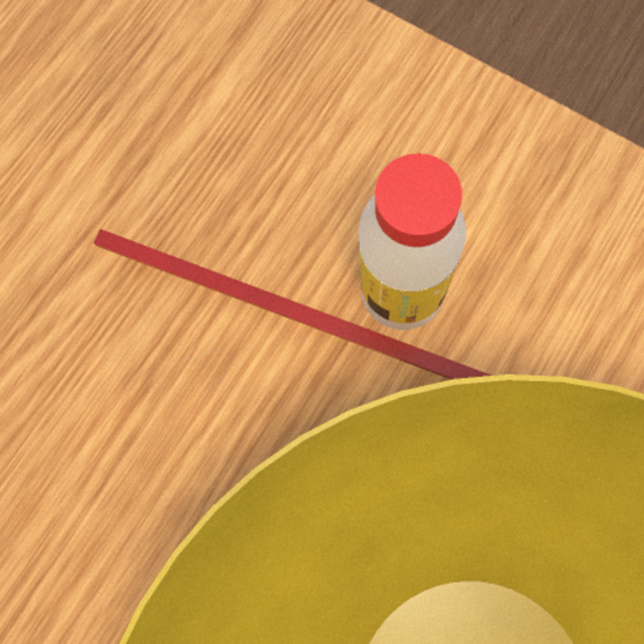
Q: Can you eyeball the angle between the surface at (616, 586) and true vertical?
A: about 42 degrees
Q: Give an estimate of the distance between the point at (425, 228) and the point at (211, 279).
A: about 15.4 centimetres
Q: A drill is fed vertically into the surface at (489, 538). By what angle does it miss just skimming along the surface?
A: about 46 degrees
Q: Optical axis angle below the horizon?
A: about 76 degrees
